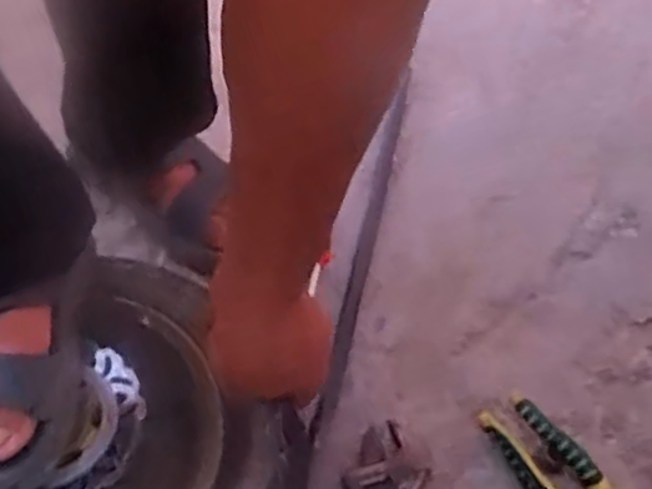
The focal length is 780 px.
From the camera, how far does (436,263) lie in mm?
838

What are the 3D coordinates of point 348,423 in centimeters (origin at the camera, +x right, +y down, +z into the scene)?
(1.6, 16.0, 72.4)

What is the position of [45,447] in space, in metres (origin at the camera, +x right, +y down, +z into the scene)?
(-0.208, 0.149, 0.558)

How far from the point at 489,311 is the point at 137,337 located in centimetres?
35.0

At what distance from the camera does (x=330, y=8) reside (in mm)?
307

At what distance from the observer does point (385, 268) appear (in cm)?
83.0

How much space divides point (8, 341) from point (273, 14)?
0.38 m

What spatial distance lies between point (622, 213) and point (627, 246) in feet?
0.14

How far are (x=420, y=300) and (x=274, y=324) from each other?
1.315ft

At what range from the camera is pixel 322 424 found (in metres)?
0.71

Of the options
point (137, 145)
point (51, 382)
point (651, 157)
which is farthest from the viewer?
point (651, 157)

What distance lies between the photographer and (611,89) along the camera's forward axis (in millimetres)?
1052

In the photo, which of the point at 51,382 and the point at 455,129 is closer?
the point at 51,382

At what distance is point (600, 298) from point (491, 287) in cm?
10.6

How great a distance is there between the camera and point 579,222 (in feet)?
2.94

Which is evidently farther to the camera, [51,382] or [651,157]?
[651,157]

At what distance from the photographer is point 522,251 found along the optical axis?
34.33 inches

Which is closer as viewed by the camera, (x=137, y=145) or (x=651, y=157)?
(x=137, y=145)

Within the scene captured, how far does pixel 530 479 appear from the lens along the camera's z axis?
693 millimetres

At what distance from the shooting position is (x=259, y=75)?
1.117ft

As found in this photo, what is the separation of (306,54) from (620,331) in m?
0.59

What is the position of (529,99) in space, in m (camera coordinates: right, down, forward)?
(0.262, -0.195, 1.069)

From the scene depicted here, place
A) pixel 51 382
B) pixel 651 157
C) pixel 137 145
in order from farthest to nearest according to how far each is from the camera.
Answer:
pixel 651 157, pixel 137 145, pixel 51 382
